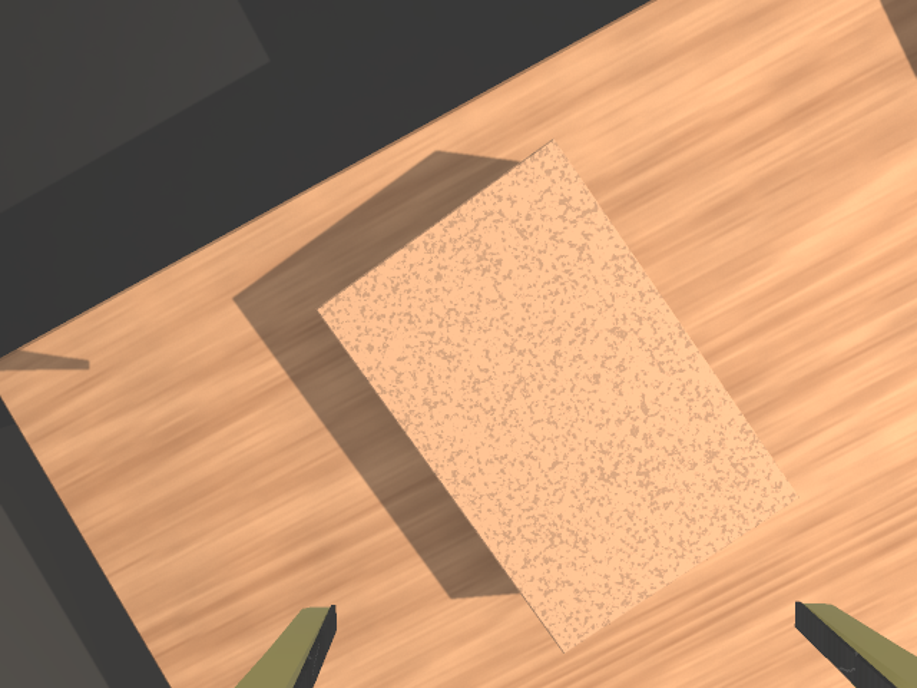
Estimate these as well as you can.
What horizontal-and-vertical displacement aligns the gripper with point (x=864, y=387)? Give it in meters. Digits only. Positive means right and up. (0.200, 0.005)
Closer to the TCP: the box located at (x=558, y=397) or point (x=775, y=321)? box
How far must the arm move sideways so the gripper is aligned with point (x=705, y=589)? Give it in meters. Digits only. Use signs: + is right. 0.117
What's the approach-axis offset to point (x=705, y=589) from the fingertips? Give it in meters. Digits only. 0.284
I'd like the distance from the camera to point (x=864, y=387). Give it in meters. Digits only. 0.389
